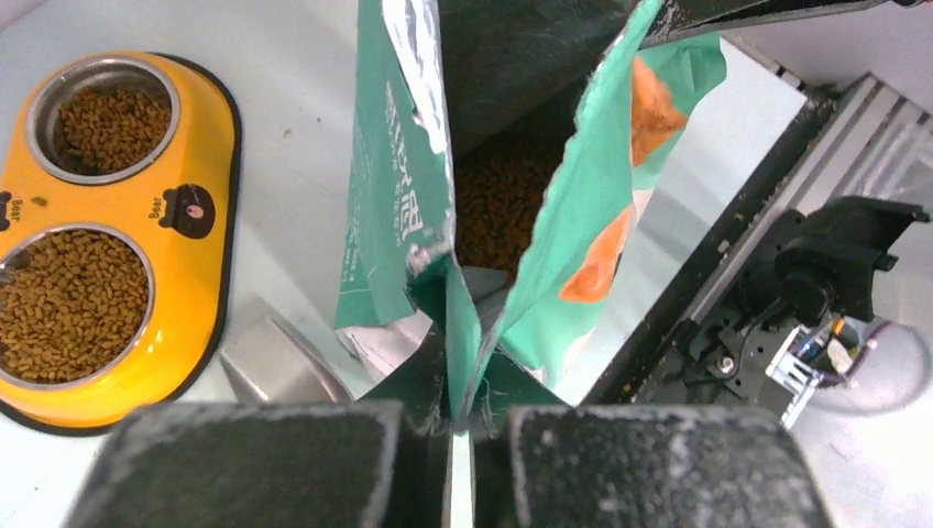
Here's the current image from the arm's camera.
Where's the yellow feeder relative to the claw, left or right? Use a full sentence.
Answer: To reach the yellow feeder, the hand has to go left.
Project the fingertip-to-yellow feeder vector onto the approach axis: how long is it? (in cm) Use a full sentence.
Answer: Ignoring sideways offset, the yellow feeder is ahead of the fingertips along the approach axis by 22.6 centimeters.
